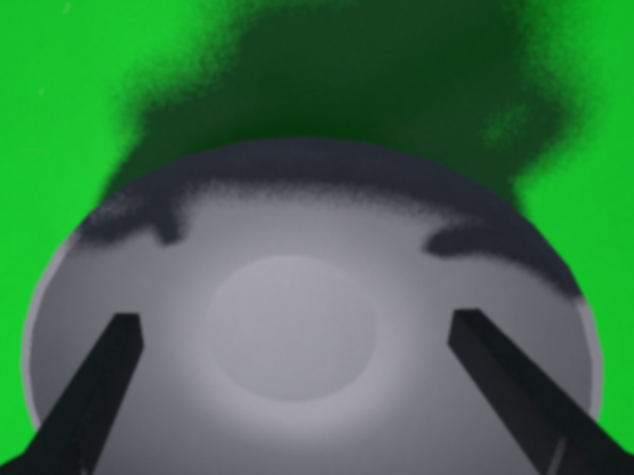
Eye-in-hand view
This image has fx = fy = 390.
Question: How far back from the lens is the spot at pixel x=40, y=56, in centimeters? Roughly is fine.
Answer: It's 13 cm away.

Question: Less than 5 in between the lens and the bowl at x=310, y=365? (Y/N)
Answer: N

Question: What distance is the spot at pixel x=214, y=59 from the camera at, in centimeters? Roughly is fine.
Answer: Approximately 14 cm.

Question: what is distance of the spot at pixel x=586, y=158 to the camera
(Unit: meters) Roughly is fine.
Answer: About 0.17 m.

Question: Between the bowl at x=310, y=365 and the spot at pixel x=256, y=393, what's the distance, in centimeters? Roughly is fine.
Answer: Somewhere around 3 cm.

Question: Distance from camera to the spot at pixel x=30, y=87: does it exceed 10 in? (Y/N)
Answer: N

